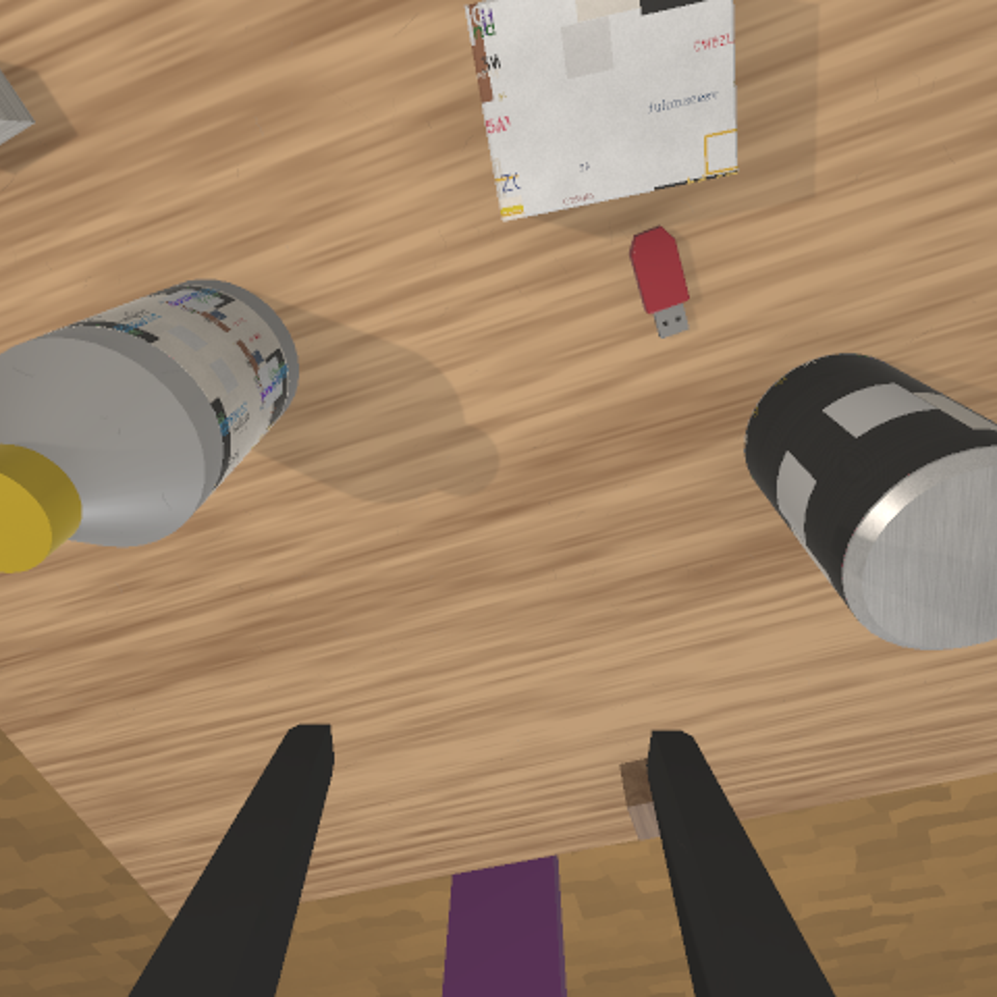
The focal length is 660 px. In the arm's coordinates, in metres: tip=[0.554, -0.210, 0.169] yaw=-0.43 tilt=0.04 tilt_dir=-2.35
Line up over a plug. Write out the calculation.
Plug: at (661, 279)
Spot straight below the gripper: (506, 328)
Error right in the picture ≈ 0.060 m
Error up in the picture ≈ 0.023 m
Picture right, in the arm's axes = (cos(yaw), sin(yaw)) = (cos(-0.43), sin(-0.43)) = (0.909, -0.417)
Picture up, in the arm's axes = (-sin(yaw), cos(yaw)) = (0.417, 0.909)
Move = error right · picture right + error up · picture up = 0.060 · (0.909, -0.417) + 0.023 · (0.417, 0.909) = (0.064, -0.004) m
Goal = tip + move = (0.554, -0.210) + (0.064, -0.004) = (0.618, -0.214) m
Distance to move = √(0.064² + (-0.004)²) = 0.064 m
Lined up before the move (within 0.02 m)? 0.064 ≥ 0.02, so no
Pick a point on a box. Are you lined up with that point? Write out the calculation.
Box: at (603, 96)
Spot straight below the gripper: (506, 328)
Error right in the picture ≈ 0.026 m
Error up in the picture ≈ 0.081 m
Picture right, in the arm's axes = (cos(yaw), sin(yaw)) = (cos(-0.43), sin(-0.43)) = (0.909, -0.417)
Picture up, in the arm's axes = (-sin(yaw), cos(yaw)) = (0.417, 0.909)
Move = error right · picture right + error up · picture up = 0.026 · (0.909, -0.417) + 0.081 · (0.417, 0.909) = (0.057, 0.063) m
Goal = tip + move = (0.554, -0.210) + (0.057, 0.063) = (0.611, -0.147) m
Distance to move = √(0.057² + 0.063²) = 0.085 m
Lined up (within 0.02 m)? 0.085 ≥ 0.02, so no
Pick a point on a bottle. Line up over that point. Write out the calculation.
Bottle: at (115, 424)
Spot straight below the gripper: (506, 328)
Error right in the picture ≈ -0.107 m
Error up in the picture ≈ -0.003 m
Picture right, in the arm's axes = (cos(yaw), sin(yaw)) = (cos(-0.43), sin(-0.43)) = (0.909, -0.417)
Picture up, in the arm's axes = (-sin(yaw), cos(yaw)) = (0.417, 0.909)
Move = error right · picture right + error up · picture up = -0.107 · (0.909, -0.417) + (-0.003) · (0.417, 0.909) = (-0.099, 0.042) m
Goal = tip + move = (0.554, -0.210) + (-0.099, 0.042) = (0.455, -0.168) m
Distance to move = √((-0.099)² + 0.042²) = 0.108 m
Lined up before the move (within 0.02 m)? 0.108 ≥ 0.02, so no
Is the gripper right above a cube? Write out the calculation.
Cube: at (638, 798)
Spot straight below the gripper: (506, 328)
Error right in the picture ≈ 0.080 m
Error up in the picture ≈ -0.256 m
Picture right, in the arm's axes = (cos(yaw), sin(yaw)) = (cos(-0.43), sin(-0.43)) = (0.909, -0.417)
Picture up, in the arm's axes = (-sin(yaw), cos(yaw)) = (0.417, 0.909)
Move = error right · picture right + error up · picture up = 0.080 · (0.909, -0.417) + (-0.256) · (0.417, 0.909) = (-0.034, -0.266) m
Goal = tip + move = (0.554, -0.210) + (-0.034, -0.266) = (0.520, -0.476) m
Distance to move = √((-0.034)² + (-0.266)²) = 0.268 m
Lined up (within 0.02 m)? 0.268 ≥ 0.02, so no
